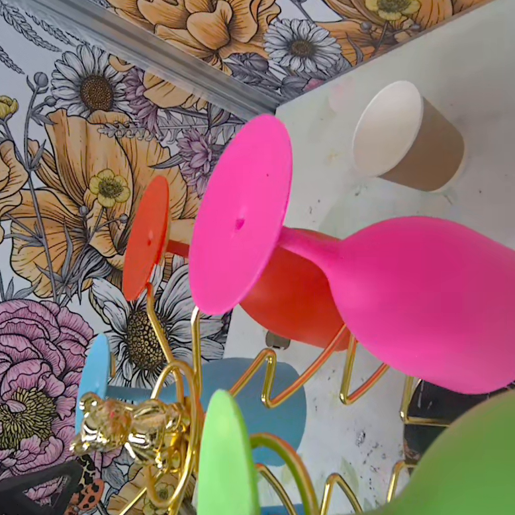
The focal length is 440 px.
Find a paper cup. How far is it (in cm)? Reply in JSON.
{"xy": [406, 145], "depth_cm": 40.8}
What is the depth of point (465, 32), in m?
0.488
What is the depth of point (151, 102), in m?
0.775
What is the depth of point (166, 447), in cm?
21.5
